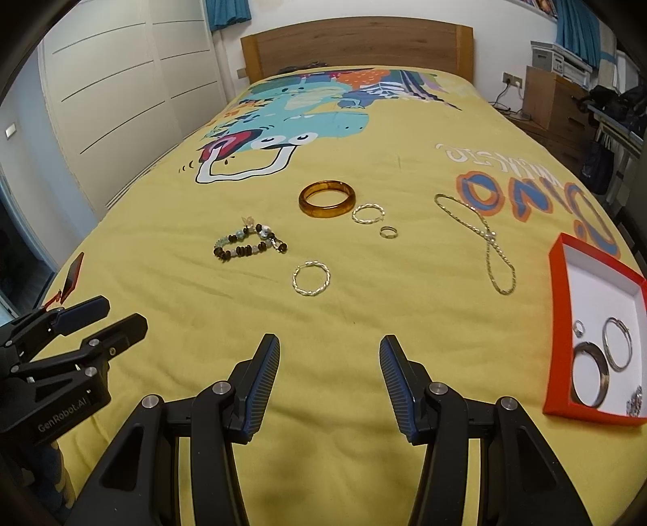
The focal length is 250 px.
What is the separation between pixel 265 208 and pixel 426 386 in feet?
1.051

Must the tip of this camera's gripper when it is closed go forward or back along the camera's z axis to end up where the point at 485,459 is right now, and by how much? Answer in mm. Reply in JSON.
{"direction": "back", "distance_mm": 79}

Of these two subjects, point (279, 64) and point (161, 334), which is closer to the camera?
point (161, 334)

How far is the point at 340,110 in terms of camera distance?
2.181 ft

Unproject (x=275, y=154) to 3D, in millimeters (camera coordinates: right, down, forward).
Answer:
(-108, -245, 451)

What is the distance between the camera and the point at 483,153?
40.3cm

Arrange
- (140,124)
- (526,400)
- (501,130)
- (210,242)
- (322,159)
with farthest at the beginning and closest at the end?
(140,124), (501,130), (322,159), (210,242), (526,400)

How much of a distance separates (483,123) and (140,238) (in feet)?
3.204

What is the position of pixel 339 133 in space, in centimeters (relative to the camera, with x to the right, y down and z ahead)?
(2.2, -32.3, 49.9)

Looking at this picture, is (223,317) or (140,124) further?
(140,124)

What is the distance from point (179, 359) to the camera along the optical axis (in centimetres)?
21.2

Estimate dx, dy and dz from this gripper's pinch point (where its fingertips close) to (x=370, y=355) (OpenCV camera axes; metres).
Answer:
(0.032, 0.027, 0.063)

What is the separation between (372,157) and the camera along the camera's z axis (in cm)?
39.5

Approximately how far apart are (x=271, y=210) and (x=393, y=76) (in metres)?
1.188

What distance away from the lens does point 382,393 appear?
171 millimetres

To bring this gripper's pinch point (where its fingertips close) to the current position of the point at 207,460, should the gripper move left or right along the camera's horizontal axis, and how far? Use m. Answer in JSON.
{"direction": "left", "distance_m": 0.030}

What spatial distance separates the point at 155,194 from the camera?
1.571 ft

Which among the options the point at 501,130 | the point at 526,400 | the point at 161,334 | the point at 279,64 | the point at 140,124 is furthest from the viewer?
the point at 279,64

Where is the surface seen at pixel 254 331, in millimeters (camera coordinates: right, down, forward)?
(-70, 51, 221)

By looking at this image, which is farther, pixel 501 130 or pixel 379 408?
pixel 501 130

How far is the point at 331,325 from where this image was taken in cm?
21.5

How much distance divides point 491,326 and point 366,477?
16.4 centimetres

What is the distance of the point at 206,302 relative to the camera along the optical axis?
25.1cm

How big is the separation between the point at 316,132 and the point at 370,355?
20.44 inches

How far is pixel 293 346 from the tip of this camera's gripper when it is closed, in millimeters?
87

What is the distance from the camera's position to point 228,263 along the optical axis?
282 millimetres

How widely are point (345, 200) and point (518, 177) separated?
13.15 inches
